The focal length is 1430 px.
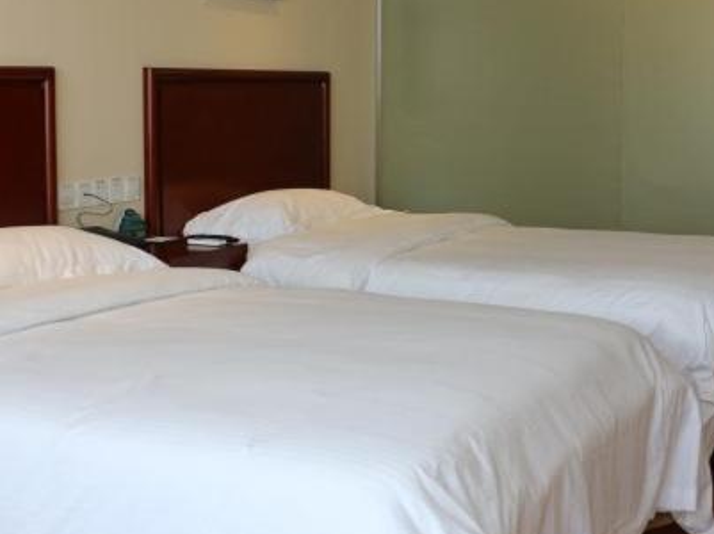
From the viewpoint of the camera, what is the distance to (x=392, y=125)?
249 inches

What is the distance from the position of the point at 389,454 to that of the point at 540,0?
4062 mm

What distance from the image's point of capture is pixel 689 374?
3.91m

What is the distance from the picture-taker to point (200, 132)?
16.7ft

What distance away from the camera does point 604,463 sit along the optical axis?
286cm

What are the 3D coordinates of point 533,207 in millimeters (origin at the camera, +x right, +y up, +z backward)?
(760, 257, -6145)

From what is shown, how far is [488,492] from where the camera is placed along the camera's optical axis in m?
2.34

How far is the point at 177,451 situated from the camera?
2329 millimetres

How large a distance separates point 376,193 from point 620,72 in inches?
47.7

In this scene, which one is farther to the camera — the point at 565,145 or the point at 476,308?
the point at 565,145

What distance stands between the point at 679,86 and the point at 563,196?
2.21ft

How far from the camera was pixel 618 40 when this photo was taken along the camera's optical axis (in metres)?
5.89

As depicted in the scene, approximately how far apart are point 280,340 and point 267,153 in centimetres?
245

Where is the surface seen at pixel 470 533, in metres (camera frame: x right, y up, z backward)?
(0.18, -0.41, -2.20)

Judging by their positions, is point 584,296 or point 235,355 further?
point 584,296

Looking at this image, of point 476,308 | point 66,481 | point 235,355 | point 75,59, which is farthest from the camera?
point 75,59

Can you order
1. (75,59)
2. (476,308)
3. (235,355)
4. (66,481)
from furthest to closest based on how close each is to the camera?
(75,59) > (476,308) > (235,355) > (66,481)

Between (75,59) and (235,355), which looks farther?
(75,59)

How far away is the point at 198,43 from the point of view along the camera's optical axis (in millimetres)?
5085

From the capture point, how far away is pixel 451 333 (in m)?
3.21

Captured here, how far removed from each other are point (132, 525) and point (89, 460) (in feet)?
0.46

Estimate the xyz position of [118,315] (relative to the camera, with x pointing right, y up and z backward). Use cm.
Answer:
(-56, -12, -338)

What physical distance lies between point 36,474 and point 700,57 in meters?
4.04
